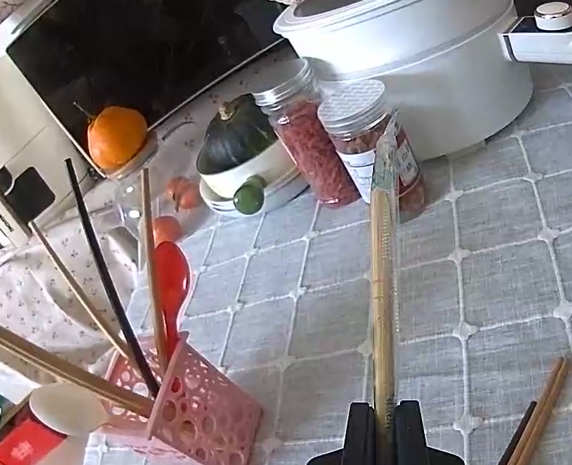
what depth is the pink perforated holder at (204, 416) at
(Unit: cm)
It's roughly 29.0 cm from the lens.

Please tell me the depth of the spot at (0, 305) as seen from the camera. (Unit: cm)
About 70.7 cm from the camera.

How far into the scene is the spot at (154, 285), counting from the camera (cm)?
27.6 cm.

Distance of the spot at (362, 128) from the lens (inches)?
About 13.6 in.

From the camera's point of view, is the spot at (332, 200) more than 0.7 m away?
no

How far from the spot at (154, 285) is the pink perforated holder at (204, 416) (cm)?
It comes to 9.3 cm.

